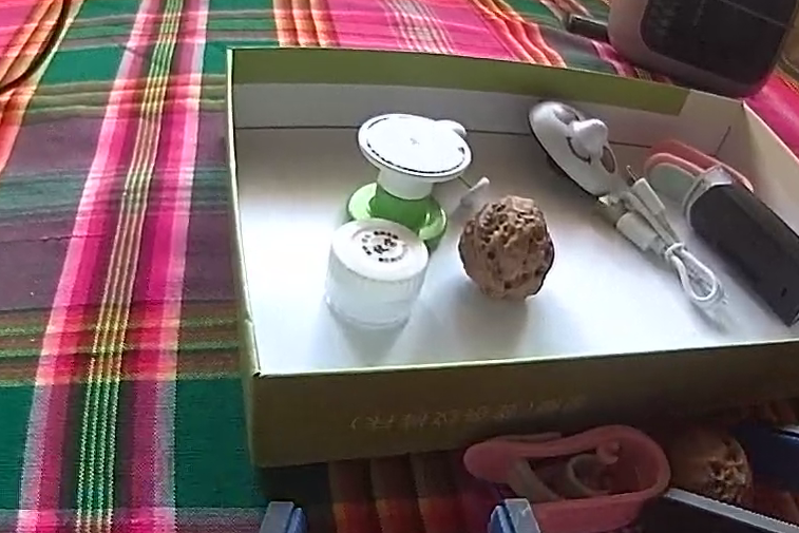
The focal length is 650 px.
Is the brown pitted nut located at 503,239 too wide for a 5 cm grip?
=> No
Toward which side of the image, left or right, must the pink clip located at 621,462 move to be horizontally centred?
=> Left
Which way, up or down in the image, would the pink clip located at 621,462 have to slide to end up at the brown pitted nut located at 503,239?
=> Up
Right or left: which way would the box located at 545,366 need to move to be horizontally centred in the frame?
=> Left
In the image, does the box located at 545,366 appear up or down from the brown pitted nut located at 503,239?
=> Down
